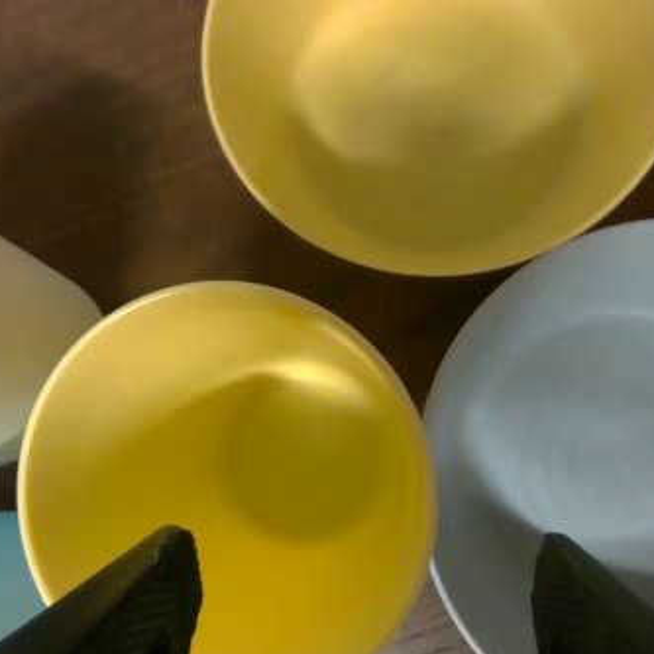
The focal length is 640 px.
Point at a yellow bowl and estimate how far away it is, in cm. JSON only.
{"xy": [226, 421], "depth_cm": 16.9}
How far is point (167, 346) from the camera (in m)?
0.138
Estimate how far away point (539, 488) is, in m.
0.187
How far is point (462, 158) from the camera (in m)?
0.196
